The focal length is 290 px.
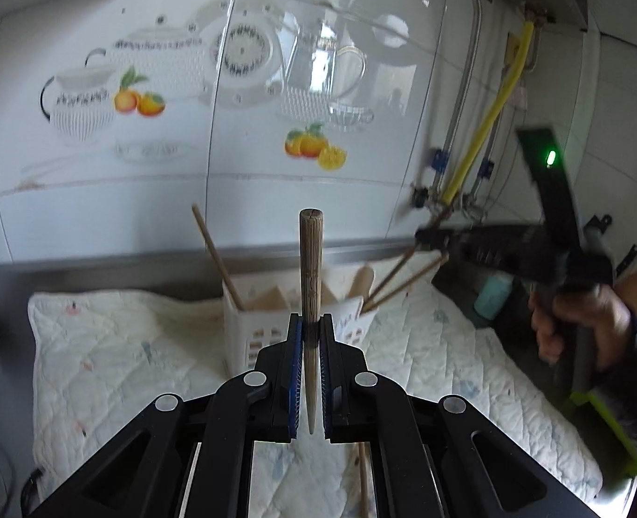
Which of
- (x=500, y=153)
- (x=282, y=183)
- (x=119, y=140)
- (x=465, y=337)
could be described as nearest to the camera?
(x=119, y=140)

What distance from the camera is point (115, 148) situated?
0.852ft

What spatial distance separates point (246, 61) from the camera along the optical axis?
274 millimetres

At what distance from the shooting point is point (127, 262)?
323mm

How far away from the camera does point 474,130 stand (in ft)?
1.62

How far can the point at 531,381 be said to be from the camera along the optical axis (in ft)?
1.36

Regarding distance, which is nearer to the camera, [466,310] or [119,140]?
[119,140]

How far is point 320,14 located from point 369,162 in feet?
0.80

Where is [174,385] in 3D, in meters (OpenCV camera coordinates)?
(-0.184, 0.164, 0.309)

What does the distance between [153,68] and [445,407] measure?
373 millimetres

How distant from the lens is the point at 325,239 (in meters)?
0.48

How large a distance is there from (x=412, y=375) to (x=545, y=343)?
0.871 feet

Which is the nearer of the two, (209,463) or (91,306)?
(209,463)

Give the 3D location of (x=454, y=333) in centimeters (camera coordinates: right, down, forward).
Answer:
(26.7, 14.7, 50.7)

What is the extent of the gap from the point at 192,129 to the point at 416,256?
46.6cm

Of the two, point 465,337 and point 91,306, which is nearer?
point 91,306

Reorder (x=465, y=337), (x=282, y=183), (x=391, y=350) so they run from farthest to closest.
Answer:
(x=465, y=337), (x=391, y=350), (x=282, y=183)

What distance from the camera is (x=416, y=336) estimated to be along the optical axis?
0.49 metres

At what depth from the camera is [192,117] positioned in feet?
0.94

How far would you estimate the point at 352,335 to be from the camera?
1.212ft

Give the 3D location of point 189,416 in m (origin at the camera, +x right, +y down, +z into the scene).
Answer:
(-0.038, 0.047, 0.069)

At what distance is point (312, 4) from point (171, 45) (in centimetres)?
18.3

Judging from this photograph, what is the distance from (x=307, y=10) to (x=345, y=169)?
0.802ft
